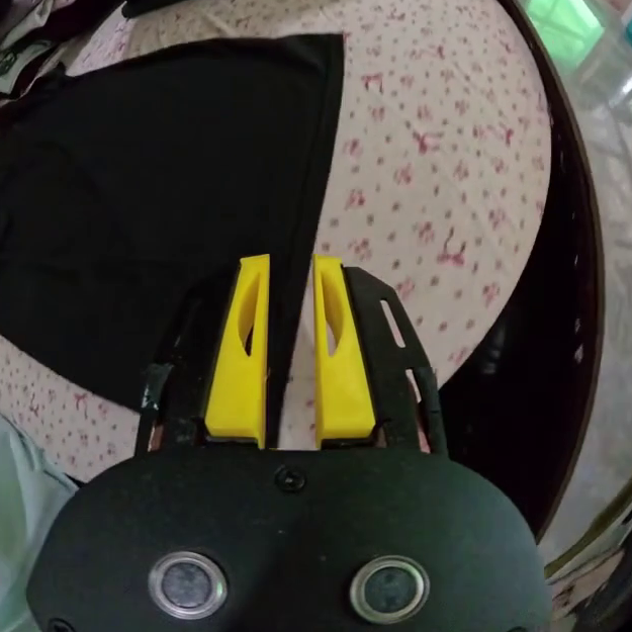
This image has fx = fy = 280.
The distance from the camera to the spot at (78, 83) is 0.241 meters.
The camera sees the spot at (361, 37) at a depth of 0.214 meters.
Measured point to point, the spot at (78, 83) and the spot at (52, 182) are 0.194 meters apart.
